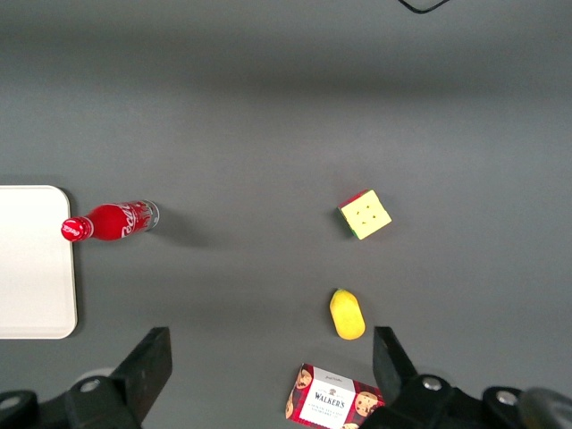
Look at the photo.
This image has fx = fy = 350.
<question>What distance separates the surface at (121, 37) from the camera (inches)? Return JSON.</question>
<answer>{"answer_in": 22.2}</answer>
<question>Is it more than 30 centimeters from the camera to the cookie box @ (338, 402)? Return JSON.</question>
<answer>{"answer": true}</answer>
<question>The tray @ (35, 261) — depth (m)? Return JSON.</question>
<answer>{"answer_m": 0.593}</answer>
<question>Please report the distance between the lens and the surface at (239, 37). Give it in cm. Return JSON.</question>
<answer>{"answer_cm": 56.5}</answer>
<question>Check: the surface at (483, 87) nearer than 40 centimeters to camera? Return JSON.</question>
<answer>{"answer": false}</answer>
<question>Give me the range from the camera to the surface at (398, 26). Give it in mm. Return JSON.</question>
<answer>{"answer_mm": 562}</answer>
